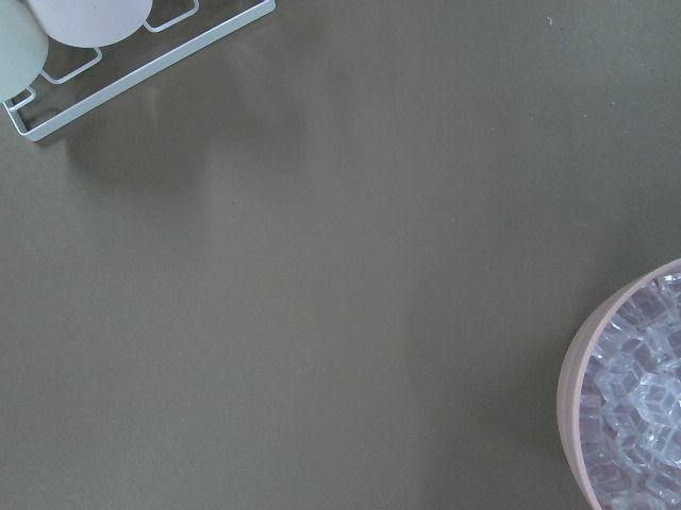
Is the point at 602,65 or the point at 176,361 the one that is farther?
the point at 602,65

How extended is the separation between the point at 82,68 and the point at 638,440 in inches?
18.87

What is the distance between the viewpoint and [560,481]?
0.36m

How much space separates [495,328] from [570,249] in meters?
0.09

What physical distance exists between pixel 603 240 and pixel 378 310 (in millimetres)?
182

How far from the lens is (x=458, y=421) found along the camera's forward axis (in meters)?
0.36

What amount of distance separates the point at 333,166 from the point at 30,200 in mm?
240

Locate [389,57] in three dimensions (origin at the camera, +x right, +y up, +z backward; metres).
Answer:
(0.040, 0.162, -0.400)

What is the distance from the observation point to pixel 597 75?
1.303ft

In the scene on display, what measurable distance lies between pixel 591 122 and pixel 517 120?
0.191 feet

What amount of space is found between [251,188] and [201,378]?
0.492ft

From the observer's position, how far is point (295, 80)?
399 millimetres

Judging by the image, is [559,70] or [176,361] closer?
[176,361]

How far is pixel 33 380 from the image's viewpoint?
370 mm

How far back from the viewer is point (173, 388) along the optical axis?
36.9cm

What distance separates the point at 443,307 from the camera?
37.6cm

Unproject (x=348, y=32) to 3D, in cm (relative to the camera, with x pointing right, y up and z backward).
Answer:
(0.6, 18.4, -40.3)

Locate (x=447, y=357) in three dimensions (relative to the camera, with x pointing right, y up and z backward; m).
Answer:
(0.080, -0.075, -0.371)

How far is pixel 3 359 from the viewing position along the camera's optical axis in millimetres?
372

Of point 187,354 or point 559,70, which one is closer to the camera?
point 187,354

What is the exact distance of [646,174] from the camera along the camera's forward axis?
1.270 ft
